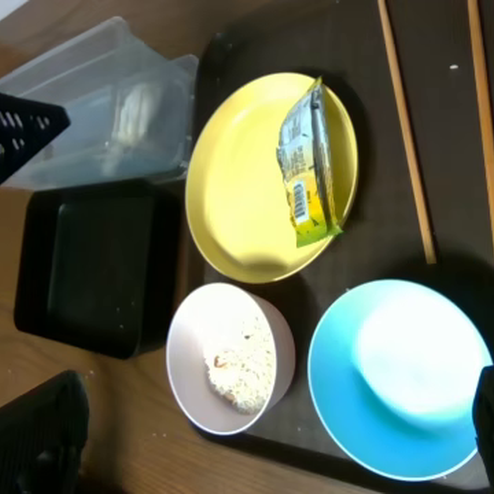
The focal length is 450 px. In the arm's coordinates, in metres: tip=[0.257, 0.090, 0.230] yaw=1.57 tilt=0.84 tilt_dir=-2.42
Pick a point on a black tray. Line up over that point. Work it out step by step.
Black tray: pixel (317, 39)
Where the gripper would land: (484, 351)
Gap right in the picture ≈ -0.120 m
Gap up in the picture ≈ 0.262 m
Picture right, in the arm's axes = (cos(yaw), sin(yaw)) = (cos(1.57), sin(1.57)) = (0.001, 1.000)
Picture up, in the arm's axes = (-sin(yaw), cos(yaw)) = (-1.000, 0.001)
Move = gap right × picture right + gap up × picture up = -0.120 × (0.001, 1.000) + 0.262 × (-1.000, 0.001) = (-0.262, -0.120) m
Target = tip + move = (0.257, 0.090) + (-0.262, -0.120) = (-0.005, -0.030) m
Distance to move = √((-0.262)² + (-0.120)²) = 0.288 m
Already lined up (within 0.02 m)? 0.288 ≥ 0.02, so no
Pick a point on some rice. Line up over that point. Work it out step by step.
Rice: pixel (240, 350)
Where the gripper would land: (484, 351)
Gap right in the picture ≈ -0.198 m
Gap up in the picture ≈ -0.008 m
Picture right, in the arm's axes = (cos(yaw), sin(yaw)) = (cos(1.57), sin(1.57)) = (0.001, 1.000)
Picture up, in the arm's axes = (-sin(yaw), cos(yaw)) = (-1.000, 0.001)
Move = gap right × picture right + gap up × picture up = -0.198 × (0.001, 1.000) + (-0.008) × (-1.000, 0.001) = (0.008, -0.198) m
Target = tip + move = (0.257, 0.090) + (0.008, -0.198) = (0.265, -0.108) m
Distance to move = √(0.008² + (-0.198)²) = 0.198 m
Already lined up (within 0.02 m)? 0.198 ≥ 0.02, so no
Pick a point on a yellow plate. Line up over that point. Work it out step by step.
Yellow plate: pixel (238, 203)
Where the gripper would land: (484, 351)
Gap right in the picture ≈ -0.211 m
Gap up in the picture ≈ 0.127 m
Picture right, in the arm's axes = (cos(yaw), sin(yaw)) = (cos(1.57), sin(1.57)) = (0.001, 1.000)
Picture up, in the arm's axes = (-sin(yaw), cos(yaw)) = (-1.000, 0.001)
Move = gap right × picture right + gap up × picture up = -0.211 × (0.001, 1.000) + 0.127 × (-1.000, 0.001) = (-0.127, -0.211) m
Target = tip + move = (0.257, 0.090) + (-0.127, -0.211) = (0.130, -0.121) m
Distance to move = √((-0.127)² + (-0.211)²) = 0.246 m
Already lined up (within 0.02 m)? 0.246 ≥ 0.02, so no
